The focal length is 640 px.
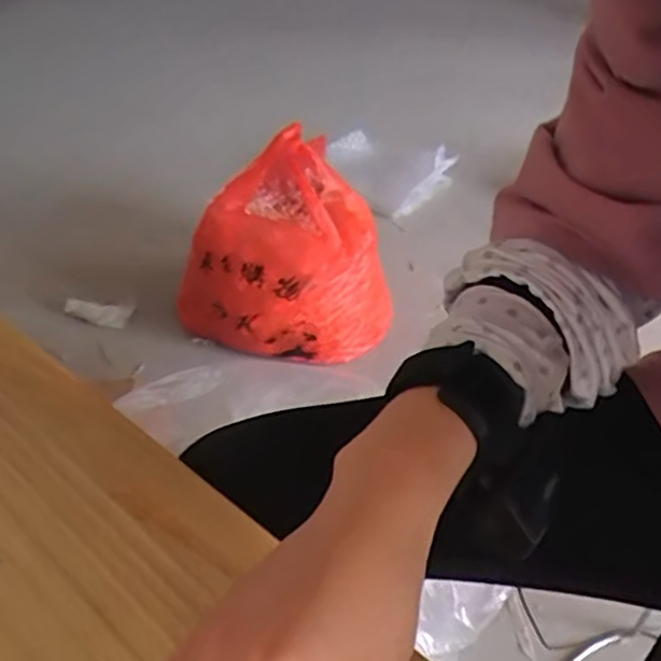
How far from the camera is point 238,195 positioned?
3.739ft

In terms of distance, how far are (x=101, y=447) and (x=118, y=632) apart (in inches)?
4.88

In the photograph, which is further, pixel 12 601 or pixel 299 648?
pixel 12 601

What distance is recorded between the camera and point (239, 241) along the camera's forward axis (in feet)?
3.610

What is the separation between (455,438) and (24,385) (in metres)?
0.307

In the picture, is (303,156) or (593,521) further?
(303,156)

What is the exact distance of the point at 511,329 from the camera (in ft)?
1.012

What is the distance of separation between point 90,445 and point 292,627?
22.8cm

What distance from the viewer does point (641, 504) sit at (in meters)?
0.370

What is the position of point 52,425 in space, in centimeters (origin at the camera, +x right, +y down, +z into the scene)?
(-17.6, 6.0, 40.4)

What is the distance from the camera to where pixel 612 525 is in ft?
1.233

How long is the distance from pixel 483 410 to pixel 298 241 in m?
0.849

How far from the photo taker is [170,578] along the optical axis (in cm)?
31.9

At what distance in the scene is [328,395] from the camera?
0.865 metres

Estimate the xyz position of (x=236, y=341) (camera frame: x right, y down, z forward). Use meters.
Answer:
(-0.182, 0.022, 1.230)

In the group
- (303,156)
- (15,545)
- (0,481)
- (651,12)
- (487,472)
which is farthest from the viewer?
(303,156)

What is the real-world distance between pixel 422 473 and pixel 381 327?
1026mm

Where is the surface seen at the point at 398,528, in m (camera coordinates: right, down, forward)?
(0.026, 0.074, 0.240)

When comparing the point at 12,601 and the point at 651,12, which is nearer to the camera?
the point at 651,12

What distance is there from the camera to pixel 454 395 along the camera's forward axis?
11.17 inches

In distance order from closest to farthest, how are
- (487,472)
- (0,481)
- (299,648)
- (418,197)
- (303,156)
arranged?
(299,648)
(487,472)
(0,481)
(303,156)
(418,197)

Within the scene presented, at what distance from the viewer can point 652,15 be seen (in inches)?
9.40

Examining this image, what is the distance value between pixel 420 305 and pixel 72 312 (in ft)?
2.524
